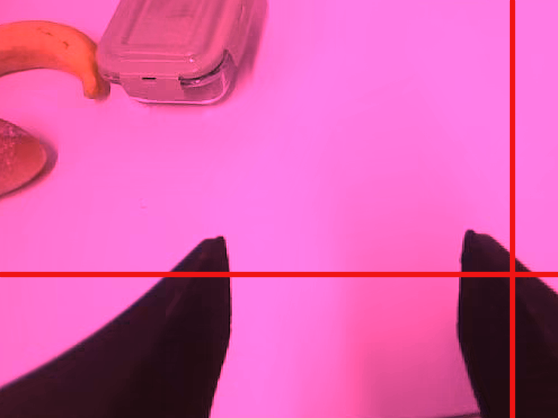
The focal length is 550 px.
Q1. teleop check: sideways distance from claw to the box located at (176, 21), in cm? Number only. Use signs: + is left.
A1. +12.1

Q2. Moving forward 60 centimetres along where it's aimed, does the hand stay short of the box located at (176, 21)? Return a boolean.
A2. false

